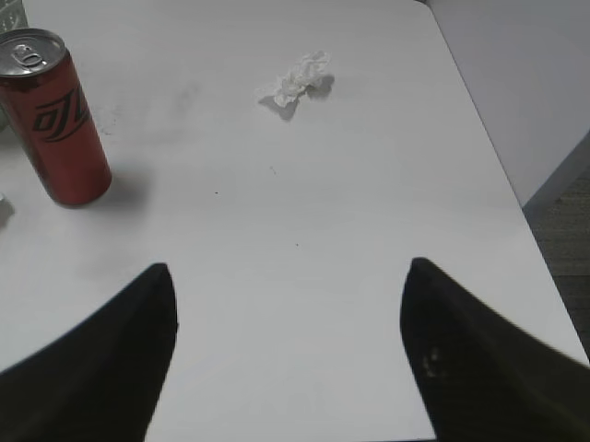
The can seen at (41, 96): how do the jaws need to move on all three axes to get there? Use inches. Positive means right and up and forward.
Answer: (-6.3, +0.6, +8.1)
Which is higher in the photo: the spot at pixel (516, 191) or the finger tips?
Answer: the spot at pixel (516, 191)
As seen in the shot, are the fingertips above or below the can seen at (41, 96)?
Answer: below
